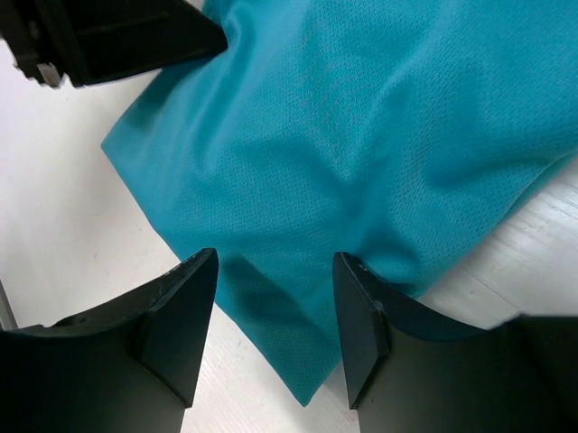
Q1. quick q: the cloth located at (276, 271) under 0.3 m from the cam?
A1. Yes.

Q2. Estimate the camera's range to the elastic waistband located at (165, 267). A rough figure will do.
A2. Not visible.

